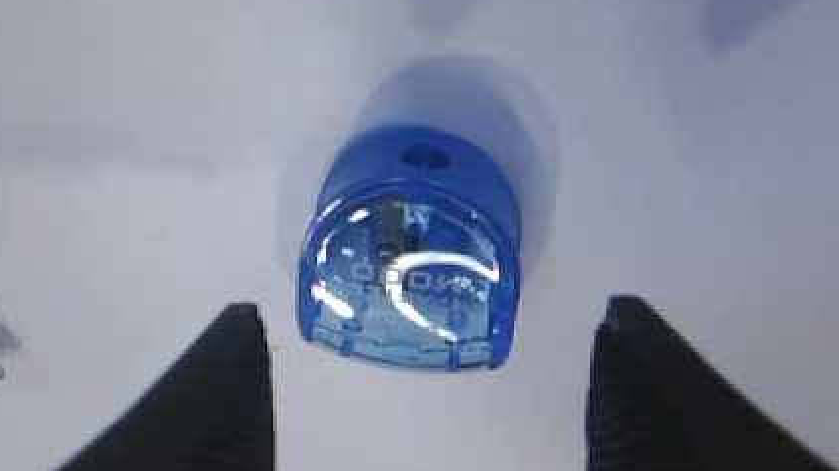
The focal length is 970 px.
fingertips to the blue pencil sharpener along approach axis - 2.9 centimeters.
